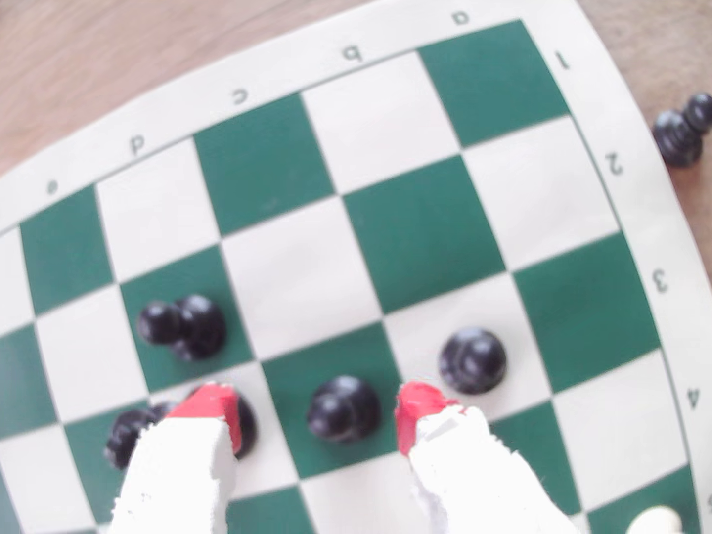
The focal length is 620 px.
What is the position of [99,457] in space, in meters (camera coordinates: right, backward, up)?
(-0.083, -0.174, -0.061)

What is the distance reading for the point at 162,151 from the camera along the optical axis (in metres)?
0.186

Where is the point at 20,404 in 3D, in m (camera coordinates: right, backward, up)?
(-0.118, -0.180, -0.048)

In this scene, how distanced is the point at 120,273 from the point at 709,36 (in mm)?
220

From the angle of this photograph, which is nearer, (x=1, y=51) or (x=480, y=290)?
(x=480, y=290)

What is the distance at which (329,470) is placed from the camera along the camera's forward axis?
0.164 meters

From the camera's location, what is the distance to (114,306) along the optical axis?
0.591 feet

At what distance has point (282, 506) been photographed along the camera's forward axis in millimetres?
164

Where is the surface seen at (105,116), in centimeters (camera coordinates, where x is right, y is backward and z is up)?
(-8.7, -19.1, 5.3)

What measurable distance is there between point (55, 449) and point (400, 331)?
12.3 centimetres

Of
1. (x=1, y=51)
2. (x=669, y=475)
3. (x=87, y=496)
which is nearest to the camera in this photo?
(x=669, y=475)

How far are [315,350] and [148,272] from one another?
0.190ft

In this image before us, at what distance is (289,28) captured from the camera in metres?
0.187

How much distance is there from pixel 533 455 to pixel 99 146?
0.557 ft

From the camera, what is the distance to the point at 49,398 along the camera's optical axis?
7.05 inches

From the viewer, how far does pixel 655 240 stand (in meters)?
0.160

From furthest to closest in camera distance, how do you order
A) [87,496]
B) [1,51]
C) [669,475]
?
[1,51], [87,496], [669,475]

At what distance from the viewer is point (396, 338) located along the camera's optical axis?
167mm

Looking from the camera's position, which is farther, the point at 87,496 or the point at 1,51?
the point at 1,51

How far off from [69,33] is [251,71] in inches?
3.46

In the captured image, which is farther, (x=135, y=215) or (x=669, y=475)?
(x=135, y=215)

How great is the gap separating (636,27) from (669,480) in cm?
14.7

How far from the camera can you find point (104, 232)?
0.185 m
